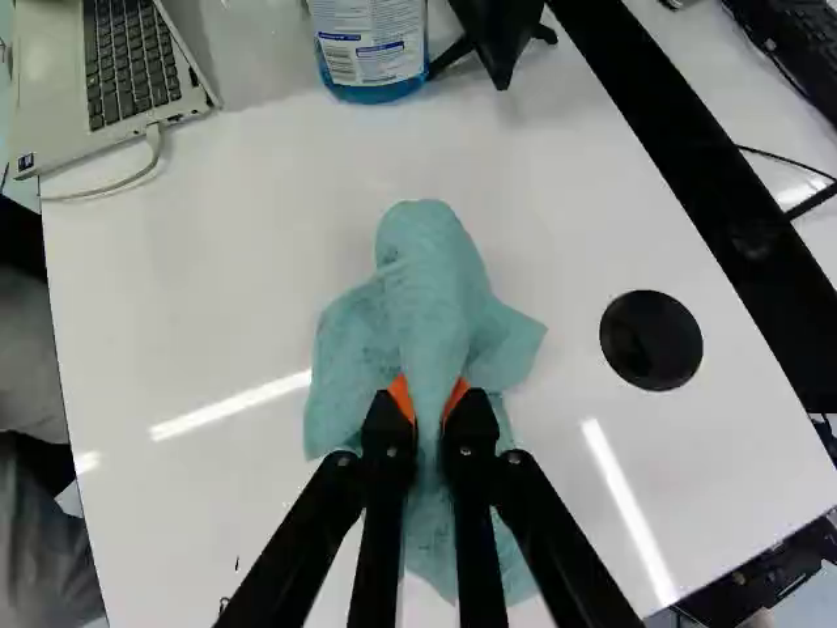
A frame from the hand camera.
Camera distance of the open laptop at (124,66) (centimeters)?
32.1 centimeters.
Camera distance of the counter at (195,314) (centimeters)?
27.6 centimeters.
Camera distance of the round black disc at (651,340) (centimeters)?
26.8 centimeters.
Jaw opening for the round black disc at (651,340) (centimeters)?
9.0 centimeters.
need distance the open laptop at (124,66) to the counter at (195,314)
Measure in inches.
11.9 inches.
